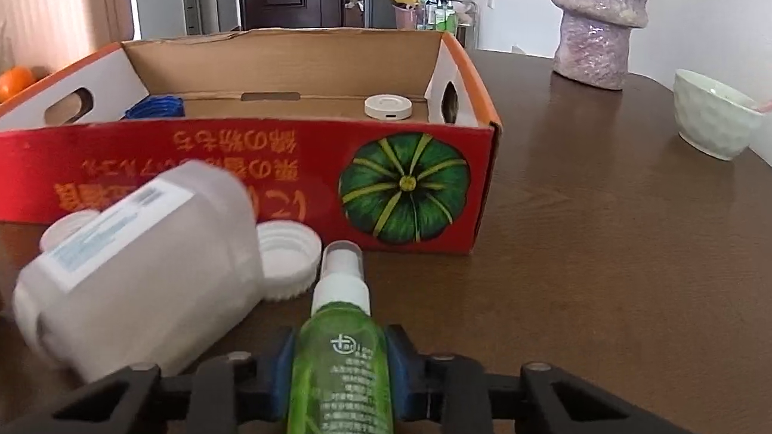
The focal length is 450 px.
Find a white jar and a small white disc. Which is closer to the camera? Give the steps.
White jar: pixel (143, 260), depth ~ 13.1 cm
Small white disc: pixel (385, 105), depth ~ 36.1 cm
Compare the depths: 13.1 < 36.1
Closer: white jar
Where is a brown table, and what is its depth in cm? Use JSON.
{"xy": [607, 281], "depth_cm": 20.0}
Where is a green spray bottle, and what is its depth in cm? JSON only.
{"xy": [339, 386], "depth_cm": 11.0}
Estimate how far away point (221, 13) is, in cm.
389.2
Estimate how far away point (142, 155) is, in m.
0.202
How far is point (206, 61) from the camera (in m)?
0.393
